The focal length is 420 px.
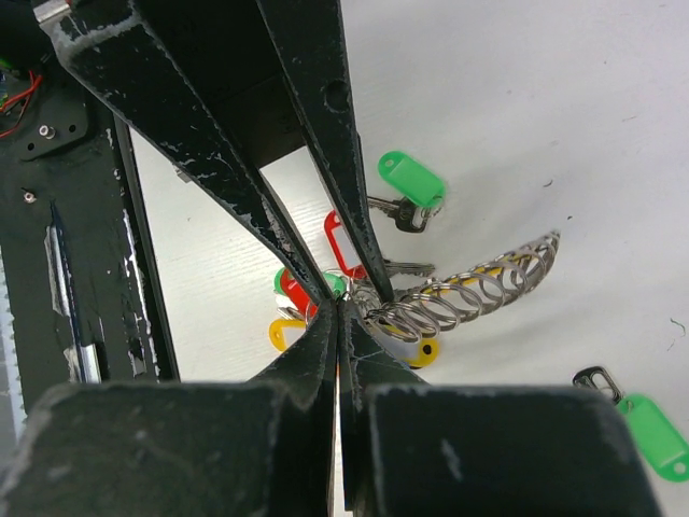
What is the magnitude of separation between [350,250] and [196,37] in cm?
17.7

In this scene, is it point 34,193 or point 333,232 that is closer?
point 333,232

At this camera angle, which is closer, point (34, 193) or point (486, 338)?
point (486, 338)

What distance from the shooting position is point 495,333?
25.0 cm

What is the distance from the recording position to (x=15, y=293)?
322 millimetres

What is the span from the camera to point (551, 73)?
261 millimetres

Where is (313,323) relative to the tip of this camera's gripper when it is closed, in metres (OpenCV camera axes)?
(-0.007, 0.001, -0.033)

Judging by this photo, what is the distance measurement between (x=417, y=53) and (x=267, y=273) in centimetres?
17.9

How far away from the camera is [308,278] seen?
5.74 inches

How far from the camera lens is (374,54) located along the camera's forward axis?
28.8 cm

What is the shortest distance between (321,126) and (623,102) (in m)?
0.223

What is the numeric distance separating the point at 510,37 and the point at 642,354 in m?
0.209

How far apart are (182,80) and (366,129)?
0.192 meters

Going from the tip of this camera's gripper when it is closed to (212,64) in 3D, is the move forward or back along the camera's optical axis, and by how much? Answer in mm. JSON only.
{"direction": "back", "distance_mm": 31}

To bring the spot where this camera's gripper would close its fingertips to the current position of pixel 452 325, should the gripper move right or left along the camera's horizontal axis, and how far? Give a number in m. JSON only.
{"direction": "right", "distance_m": 0.039}

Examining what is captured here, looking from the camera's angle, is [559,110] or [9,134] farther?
[9,134]

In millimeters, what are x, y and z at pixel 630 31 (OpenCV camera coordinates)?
(175, -139, 254)

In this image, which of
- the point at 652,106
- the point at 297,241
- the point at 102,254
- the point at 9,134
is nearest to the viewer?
the point at 297,241

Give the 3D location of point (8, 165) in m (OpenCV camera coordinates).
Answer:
(-0.272, -0.076, 0.336)

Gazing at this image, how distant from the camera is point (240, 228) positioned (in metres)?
0.294

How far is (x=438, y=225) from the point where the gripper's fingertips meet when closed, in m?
0.136

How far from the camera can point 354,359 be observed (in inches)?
3.58

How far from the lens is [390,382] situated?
0.252 ft

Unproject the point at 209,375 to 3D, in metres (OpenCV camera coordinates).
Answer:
(-0.092, 0.079, 0.286)

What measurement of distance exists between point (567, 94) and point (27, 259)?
0.403m

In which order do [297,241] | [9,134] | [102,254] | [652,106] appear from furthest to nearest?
[9,134]
[102,254]
[652,106]
[297,241]

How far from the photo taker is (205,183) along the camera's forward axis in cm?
12.3
